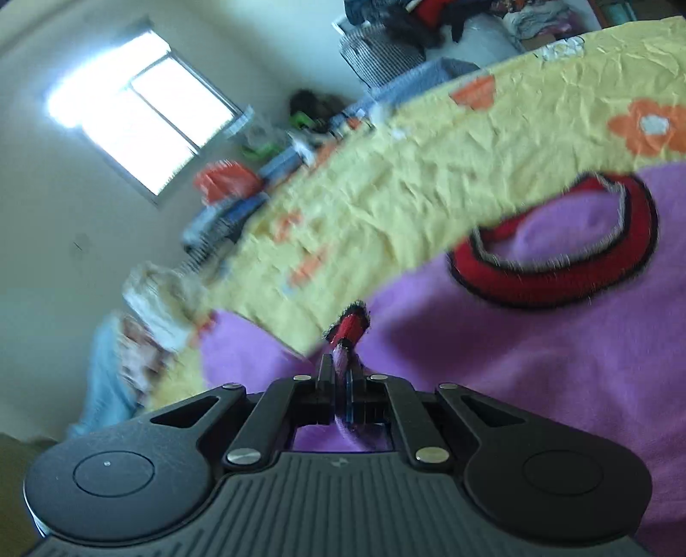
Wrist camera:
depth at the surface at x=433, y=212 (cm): 30.7
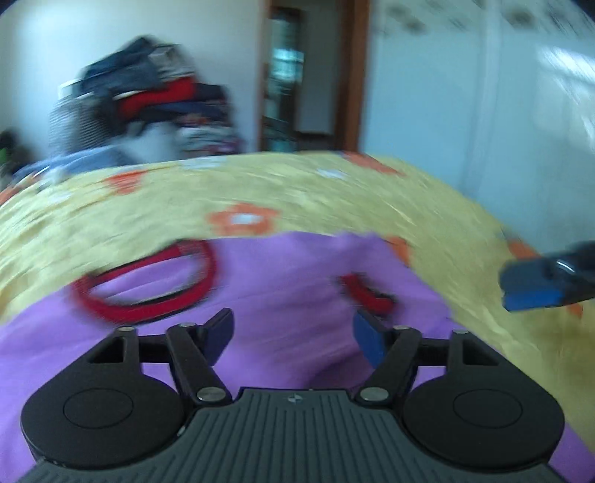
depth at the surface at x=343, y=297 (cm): 24.7
